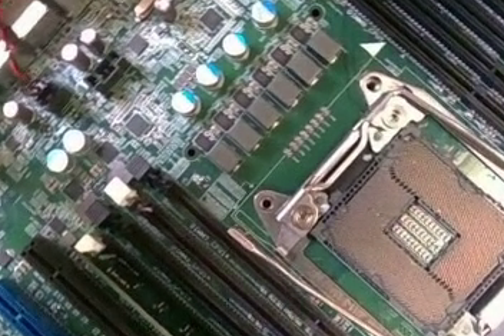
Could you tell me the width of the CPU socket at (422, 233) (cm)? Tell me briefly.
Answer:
5.8 cm or so.
